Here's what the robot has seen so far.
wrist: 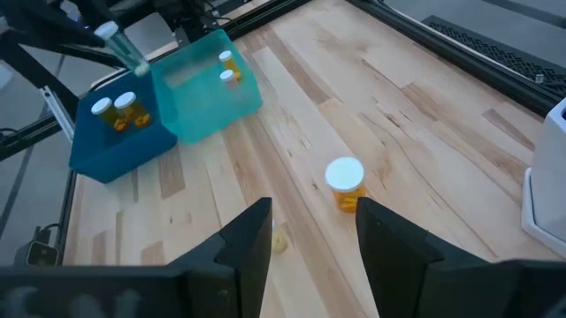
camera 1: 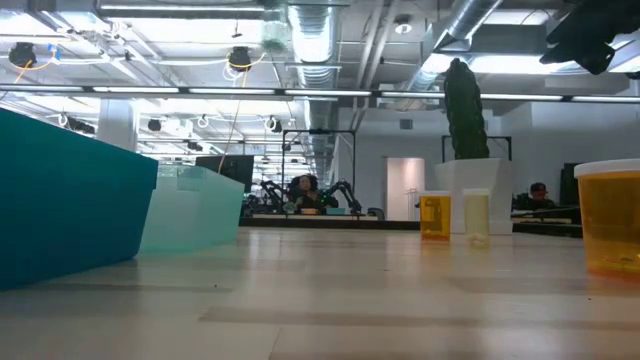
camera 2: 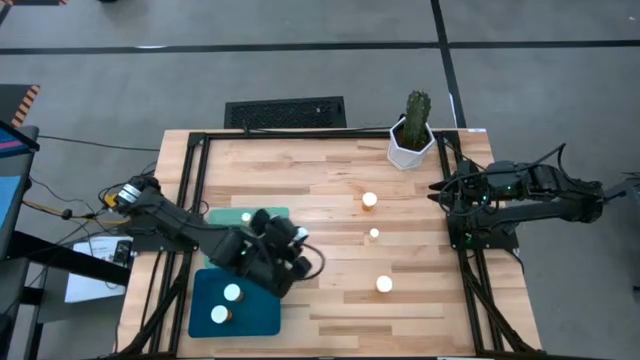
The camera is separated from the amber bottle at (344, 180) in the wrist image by 33.1 cm.
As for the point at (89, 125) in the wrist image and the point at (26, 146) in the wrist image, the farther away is the point at (26, 146) in the wrist image.
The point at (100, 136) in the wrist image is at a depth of 62.6 cm.
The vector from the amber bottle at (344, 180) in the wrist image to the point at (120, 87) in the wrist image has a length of 59.8 cm.
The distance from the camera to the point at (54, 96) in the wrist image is 67.2 cm.
